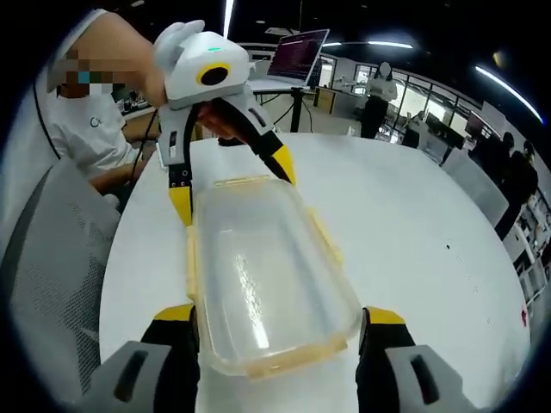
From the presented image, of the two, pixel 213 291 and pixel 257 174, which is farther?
pixel 257 174

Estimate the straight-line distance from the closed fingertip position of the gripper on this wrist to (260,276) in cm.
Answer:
4.3

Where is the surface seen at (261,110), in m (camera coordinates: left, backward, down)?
(0.017, -0.172, -0.119)

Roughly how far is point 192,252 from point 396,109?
526.1 centimetres

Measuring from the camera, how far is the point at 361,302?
0.18 m

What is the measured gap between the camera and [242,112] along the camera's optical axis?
0.533 feet

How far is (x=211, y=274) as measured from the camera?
0.16 meters

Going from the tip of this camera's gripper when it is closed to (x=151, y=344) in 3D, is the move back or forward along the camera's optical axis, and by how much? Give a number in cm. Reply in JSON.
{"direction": "back", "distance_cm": 7.7}

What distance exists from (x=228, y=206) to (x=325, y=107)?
15.273 ft

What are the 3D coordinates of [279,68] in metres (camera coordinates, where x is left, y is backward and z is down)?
(-0.012, -0.553, -0.623)

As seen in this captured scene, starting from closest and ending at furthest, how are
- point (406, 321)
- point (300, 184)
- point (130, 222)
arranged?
1. point (406, 321)
2. point (130, 222)
3. point (300, 184)

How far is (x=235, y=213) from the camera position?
0.20 m

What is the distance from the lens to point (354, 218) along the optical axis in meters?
0.28

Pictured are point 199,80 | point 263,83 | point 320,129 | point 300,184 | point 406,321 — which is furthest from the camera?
point 320,129

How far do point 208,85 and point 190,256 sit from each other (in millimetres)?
145

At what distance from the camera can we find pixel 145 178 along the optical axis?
1.043 feet

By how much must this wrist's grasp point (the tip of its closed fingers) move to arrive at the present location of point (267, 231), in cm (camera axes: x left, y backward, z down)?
(2.1, -6.8, -4.2)

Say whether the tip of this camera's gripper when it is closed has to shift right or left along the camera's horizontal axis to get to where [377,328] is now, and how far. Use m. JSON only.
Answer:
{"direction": "right", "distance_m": 0.041}

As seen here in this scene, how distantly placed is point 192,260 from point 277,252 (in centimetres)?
8.5

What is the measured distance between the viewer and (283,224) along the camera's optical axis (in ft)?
0.66

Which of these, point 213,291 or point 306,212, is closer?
point 213,291

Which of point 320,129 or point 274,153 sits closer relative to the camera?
point 274,153

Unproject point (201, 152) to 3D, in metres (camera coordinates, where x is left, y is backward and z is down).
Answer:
(0.186, -0.399, -0.166)

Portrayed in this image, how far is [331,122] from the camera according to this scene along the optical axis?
3083 millimetres

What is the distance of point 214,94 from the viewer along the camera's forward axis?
136 mm

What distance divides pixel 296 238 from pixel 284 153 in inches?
3.66

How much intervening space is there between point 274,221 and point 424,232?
29.6 cm
